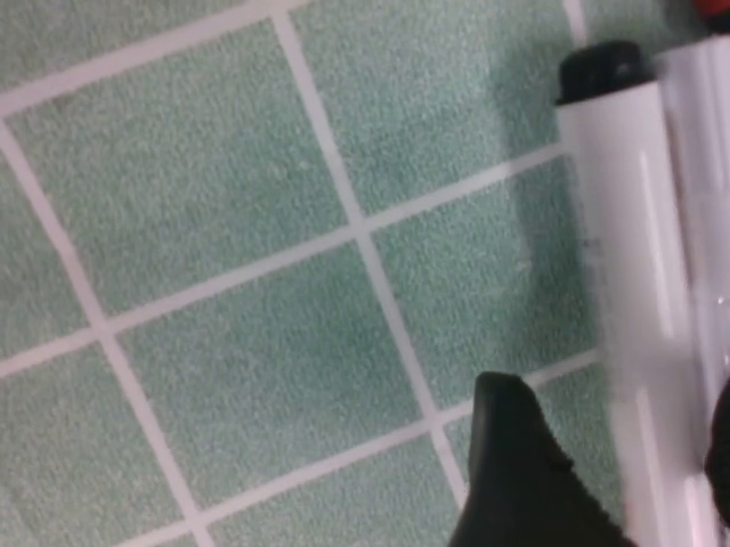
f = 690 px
**Question:** Give the depth of the pen seen at (639, 320) relative to the camera. Report lengths in mm. Reply in plain English.
**Answer:** The pen seen at (639, 320) has a depth from the camera of 110 millimetres.

**Question:** i need the depth for the spot at pixel (165, 435)
Report lengths in mm. Reply in plain English.
**Answer:** Along the camera's viewing axis, the spot at pixel (165, 435) is 117 millimetres out.

**Question:** Between the spot at pixel (58, 135) and the spot at pixel (518, 38), how far is it, in mm? Reply in plain English.
**Answer:** The straight-line distance between the spot at pixel (518, 38) and the spot at pixel (58, 135) is 75 millimetres.

**Question:** If I'm looking through this camera, how far away is the spot at pixel (518, 38), in mm? Reply in plain English.
**Answer:** Seen from the camera, the spot at pixel (518, 38) lies at a depth of 115 millimetres.

**Question:** Could you estimate how far the spot at pixel (43, 90) is from the camera, in mm? Reply in plain English.
**Answer:** The distance from the camera to the spot at pixel (43, 90) is 107 millimetres.

**Question:** Distance of the spot at pixel (332, 354) from the lens, in mm? Reply in plain English.
**Answer:** The spot at pixel (332, 354) has a depth from the camera of 119 millimetres.

**Question:** Distance between the spot at pixel (165, 435) and the pen seen at (639, 320) please
Report lengths in mm. Reply in plain English.
**Answer:** Straight-line distance, the spot at pixel (165, 435) to the pen seen at (639, 320): 80 millimetres.

